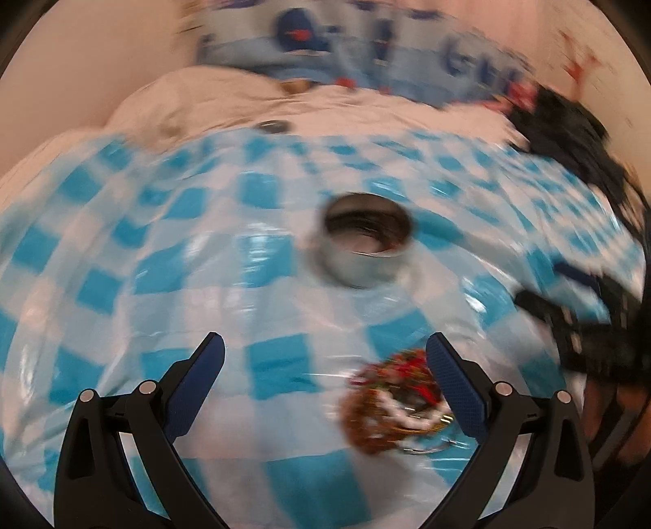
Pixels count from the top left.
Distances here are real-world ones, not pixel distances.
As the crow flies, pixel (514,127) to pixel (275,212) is 1.135 m.
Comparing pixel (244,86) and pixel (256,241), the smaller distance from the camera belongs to pixel (256,241).
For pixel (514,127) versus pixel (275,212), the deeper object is pixel (514,127).
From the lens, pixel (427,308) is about 0.217 m away.
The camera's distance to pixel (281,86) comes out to 0.779 m.
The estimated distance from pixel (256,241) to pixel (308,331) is 0.105 m.
